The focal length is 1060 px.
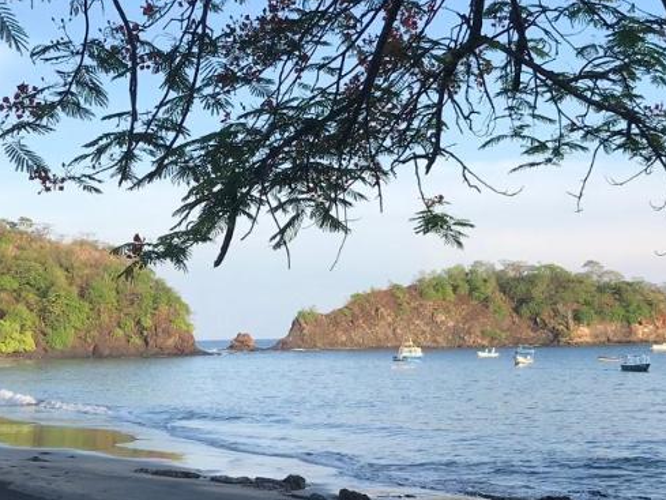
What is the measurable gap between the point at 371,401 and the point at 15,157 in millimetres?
53019

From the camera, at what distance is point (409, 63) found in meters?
5.70

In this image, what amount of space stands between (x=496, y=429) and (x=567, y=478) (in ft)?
41.9

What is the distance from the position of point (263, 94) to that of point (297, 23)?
0.44 m

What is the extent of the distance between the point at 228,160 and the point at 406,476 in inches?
916

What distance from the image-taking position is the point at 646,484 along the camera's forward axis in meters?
25.9

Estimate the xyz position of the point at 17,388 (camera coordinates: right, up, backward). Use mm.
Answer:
(-18330, -8043, -59797)

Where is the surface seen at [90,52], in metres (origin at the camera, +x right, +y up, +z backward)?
(-1.14, 0.93, -4.98)

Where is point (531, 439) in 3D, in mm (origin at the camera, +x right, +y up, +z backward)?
(6534, -6335, -36138)

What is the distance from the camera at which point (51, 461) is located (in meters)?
24.8

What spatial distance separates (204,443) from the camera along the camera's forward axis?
114 feet

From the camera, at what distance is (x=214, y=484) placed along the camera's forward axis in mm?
22213

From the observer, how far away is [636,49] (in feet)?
18.2

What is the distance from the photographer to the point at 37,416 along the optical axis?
40.9 m

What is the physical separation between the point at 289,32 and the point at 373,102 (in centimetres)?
58

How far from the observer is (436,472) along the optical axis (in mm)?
28251

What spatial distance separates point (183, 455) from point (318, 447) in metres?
6.11

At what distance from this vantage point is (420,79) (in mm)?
5871
